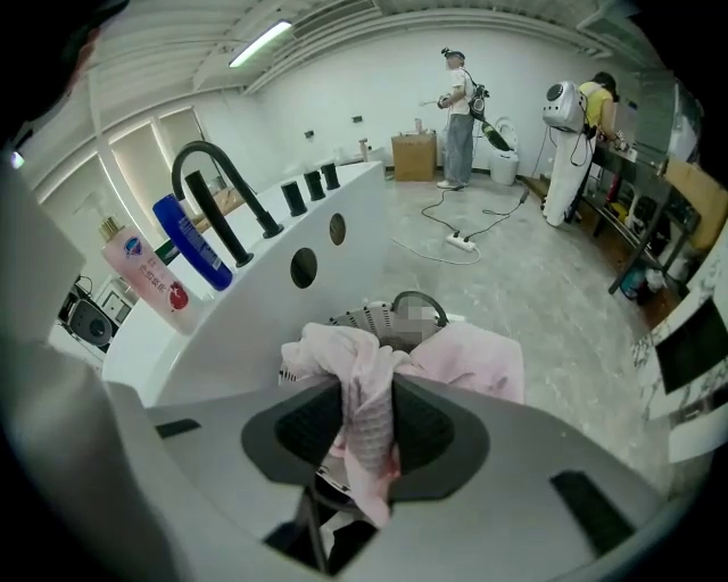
Q1. How far back from the lens is the spot at (x=315, y=146)?
A1. About 3093 mm

Q2. How far does the camera sit from the spot at (x=256, y=190)?
A2. About 3255 mm

Q3. Please tell me the depth of the basket at (x=370, y=318) as seen from the camera.
A3. About 418 mm

Q4. Distance of the spot at (x=289, y=284) relative to the basket at (x=370, y=318)?
A4. About 216 mm

Q5. The spot at (x=291, y=287) further away than the spot at (x=263, y=314)? Reply YES or NO.
A5. YES

Q6. What's the straight distance from the spot at (x=256, y=190) over to the spot at (x=263, y=314)?
A6. About 4489 mm

Q7. Distance, the spot at (x=291, y=287) to the spot at (x=266, y=198)?
A7. About 788 mm

